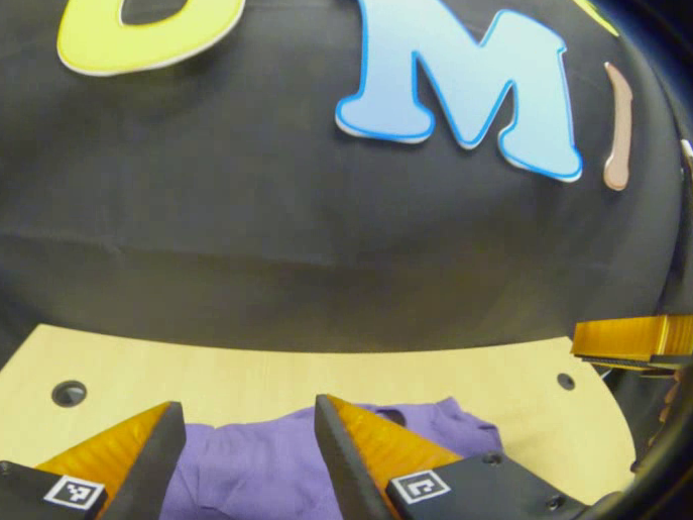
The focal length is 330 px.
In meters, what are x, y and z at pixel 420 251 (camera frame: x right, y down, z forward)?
(0.099, -0.012, 0.423)

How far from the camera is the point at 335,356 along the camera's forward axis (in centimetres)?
52.7

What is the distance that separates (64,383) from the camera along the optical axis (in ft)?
1.005

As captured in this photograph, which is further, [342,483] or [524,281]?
[524,281]

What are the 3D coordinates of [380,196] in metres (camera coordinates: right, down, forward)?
(0.043, -0.084, 0.375)

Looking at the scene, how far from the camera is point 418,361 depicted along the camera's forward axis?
55.0 centimetres

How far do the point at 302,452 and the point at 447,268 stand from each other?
328 mm

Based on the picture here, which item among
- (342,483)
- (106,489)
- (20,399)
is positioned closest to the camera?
(106,489)

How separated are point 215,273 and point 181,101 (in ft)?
0.899

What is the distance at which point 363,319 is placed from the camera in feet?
1.633

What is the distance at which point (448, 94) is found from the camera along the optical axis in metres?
0.320

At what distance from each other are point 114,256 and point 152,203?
0.422 feet

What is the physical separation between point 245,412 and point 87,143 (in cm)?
49.5

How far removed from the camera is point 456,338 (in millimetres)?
541

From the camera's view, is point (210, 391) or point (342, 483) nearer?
point (342, 483)

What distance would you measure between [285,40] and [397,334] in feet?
1.659

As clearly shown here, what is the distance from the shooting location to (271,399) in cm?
41.6

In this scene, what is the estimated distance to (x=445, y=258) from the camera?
434mm

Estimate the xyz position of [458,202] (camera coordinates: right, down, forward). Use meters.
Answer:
(0.143, -0.078, 0.380)

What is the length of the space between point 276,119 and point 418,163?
17.1 centimetres

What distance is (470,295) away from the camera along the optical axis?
1.584ft

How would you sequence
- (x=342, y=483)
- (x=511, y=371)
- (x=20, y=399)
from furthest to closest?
(x=511, y=371)
(x=20, y=399)
(x=342, y=483)

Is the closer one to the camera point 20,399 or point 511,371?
point 20,399
